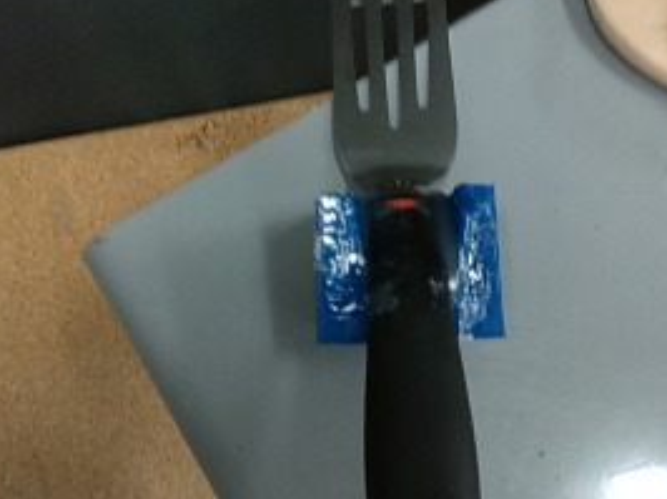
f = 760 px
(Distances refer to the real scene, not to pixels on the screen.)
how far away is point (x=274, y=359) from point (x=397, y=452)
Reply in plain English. About 7.9 centimeters, straight-line.
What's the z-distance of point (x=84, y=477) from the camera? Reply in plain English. About 46.9 centimeters.
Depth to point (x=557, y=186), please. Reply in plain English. Close to 25.4 centimeters.
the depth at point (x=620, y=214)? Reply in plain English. About 24.9 centimeters.
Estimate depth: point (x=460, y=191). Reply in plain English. Approximately 20.5 centimeters.
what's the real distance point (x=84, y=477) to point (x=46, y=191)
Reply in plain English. The distance is about 19.7 centimeters.
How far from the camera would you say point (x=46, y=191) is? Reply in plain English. The camera is 53.8 centimeters from point (x=46, y=191).
